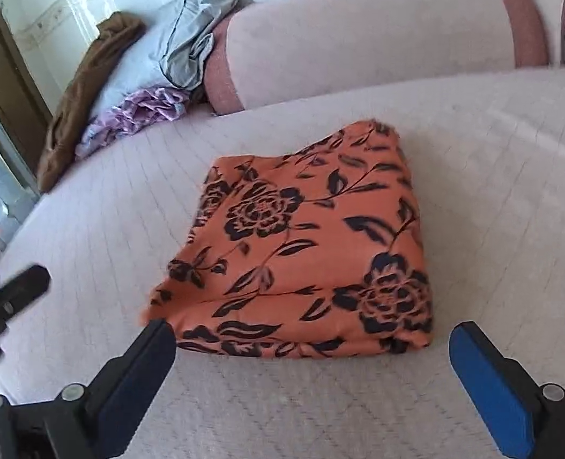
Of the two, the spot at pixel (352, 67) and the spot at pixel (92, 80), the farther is the spot at pixel (92, 80).
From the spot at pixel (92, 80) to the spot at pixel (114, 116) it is 20 cm.
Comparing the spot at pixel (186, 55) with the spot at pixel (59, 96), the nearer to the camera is the spot at pixel (186, 55).
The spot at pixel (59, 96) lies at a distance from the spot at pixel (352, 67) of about 132 cm.
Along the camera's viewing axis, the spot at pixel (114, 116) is 85 cm out.
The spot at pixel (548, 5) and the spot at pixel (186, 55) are 93 cm apart.
